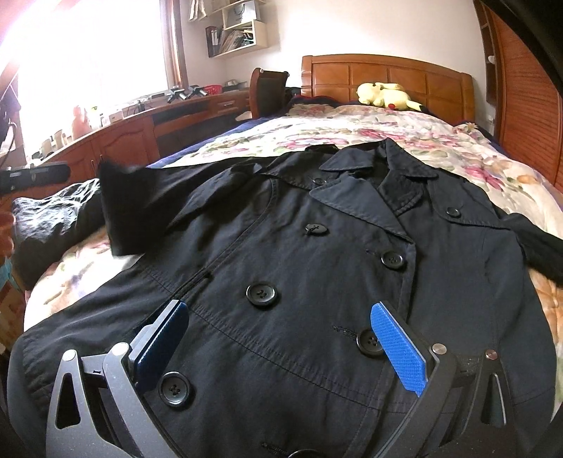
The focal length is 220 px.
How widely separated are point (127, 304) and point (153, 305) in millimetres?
33

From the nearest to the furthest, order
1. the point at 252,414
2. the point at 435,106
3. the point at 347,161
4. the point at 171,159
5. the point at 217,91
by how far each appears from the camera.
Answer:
1. the point at 252,414
2. the point at 347,161
3. the point at 171,159
4. the point at 435,106
5. the point at 217,91

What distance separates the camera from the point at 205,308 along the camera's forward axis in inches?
6.45

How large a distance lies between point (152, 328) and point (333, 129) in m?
0.947

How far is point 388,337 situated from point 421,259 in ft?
0.390

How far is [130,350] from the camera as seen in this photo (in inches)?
2.34

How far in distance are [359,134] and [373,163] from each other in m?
0.527

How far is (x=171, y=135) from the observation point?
111.2 cm

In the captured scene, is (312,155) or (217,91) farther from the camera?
(217,91)

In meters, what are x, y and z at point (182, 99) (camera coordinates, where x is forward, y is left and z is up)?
(1.190, 0.712, 0.991)

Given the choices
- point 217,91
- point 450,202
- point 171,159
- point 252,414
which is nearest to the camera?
point 252,414

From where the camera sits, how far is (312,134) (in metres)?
0.761

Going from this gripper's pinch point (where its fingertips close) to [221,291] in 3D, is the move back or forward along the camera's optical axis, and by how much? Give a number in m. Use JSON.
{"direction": "forward", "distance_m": 0.047}

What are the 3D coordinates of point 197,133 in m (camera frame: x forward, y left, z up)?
(1.282, 0.586, 0.723)

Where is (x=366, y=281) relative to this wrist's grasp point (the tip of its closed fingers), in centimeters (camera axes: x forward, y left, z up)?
(3.9, -6.7, 0.3)

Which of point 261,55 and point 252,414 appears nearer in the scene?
point 252,414

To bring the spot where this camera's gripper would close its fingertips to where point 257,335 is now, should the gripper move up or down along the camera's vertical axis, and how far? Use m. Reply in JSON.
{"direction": "down", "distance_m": 0.031}

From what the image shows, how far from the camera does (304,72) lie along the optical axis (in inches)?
54.50

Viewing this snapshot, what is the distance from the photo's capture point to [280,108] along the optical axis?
4.266 feet

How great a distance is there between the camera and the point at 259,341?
0.139 meters

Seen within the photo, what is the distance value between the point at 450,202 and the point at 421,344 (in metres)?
0.256

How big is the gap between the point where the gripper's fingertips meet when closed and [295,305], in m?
0.034

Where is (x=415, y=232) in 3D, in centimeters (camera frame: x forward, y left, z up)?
(20.2, -13.9, 0.8)

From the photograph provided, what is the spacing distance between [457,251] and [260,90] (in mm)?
1279

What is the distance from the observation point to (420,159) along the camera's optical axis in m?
0.486

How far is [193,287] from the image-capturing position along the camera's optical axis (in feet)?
0.593

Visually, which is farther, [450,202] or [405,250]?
[450,202]
